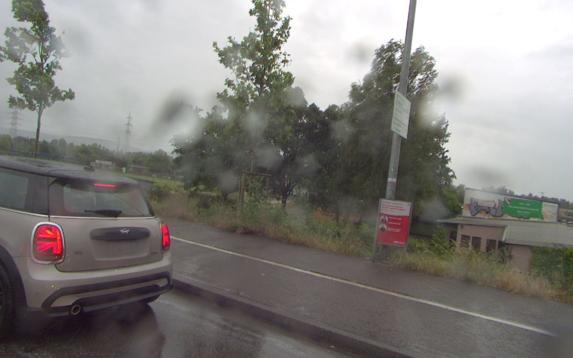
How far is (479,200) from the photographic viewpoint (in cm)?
5176

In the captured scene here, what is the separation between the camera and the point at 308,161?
38989 millimetres

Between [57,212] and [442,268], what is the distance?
6750 millimetres

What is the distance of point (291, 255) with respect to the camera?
7.64 m

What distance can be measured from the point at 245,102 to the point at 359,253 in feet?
16.0

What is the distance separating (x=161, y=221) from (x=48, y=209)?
3.30ft

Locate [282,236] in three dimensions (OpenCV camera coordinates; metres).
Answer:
(-0.09, 1.27, 9.05)

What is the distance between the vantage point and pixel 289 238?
8998 mm

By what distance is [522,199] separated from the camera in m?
49.5

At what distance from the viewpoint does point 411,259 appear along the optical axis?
7.69 meters

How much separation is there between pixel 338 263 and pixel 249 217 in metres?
3.23

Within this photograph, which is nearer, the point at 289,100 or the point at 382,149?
the point at 289,100

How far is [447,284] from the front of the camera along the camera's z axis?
22.6ft

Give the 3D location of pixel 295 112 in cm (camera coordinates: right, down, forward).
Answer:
(23, -172, 1065)

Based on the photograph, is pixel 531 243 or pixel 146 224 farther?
pixel 531 243

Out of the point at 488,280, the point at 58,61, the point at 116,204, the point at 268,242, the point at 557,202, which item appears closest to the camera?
the point at 116,204

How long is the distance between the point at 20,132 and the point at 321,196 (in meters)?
30.4

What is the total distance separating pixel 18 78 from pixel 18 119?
4272 mm

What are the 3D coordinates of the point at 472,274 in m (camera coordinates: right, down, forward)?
(3.40, 1.68, 7.29)

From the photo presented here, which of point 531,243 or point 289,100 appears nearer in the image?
point 289,100

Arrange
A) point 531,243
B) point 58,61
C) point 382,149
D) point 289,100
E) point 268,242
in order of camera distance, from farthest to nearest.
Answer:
point 382,149, point 58,61, point 531,243, point 289,100, point 268,242

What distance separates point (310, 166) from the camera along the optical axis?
40.1 m

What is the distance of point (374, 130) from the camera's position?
32535 mm
